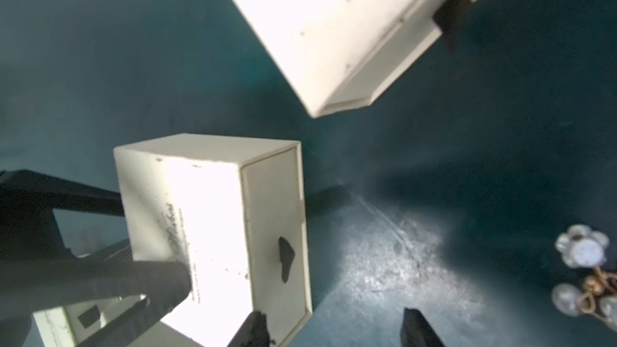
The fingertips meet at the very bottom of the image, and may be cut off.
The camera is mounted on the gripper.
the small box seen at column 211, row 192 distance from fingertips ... 2 in
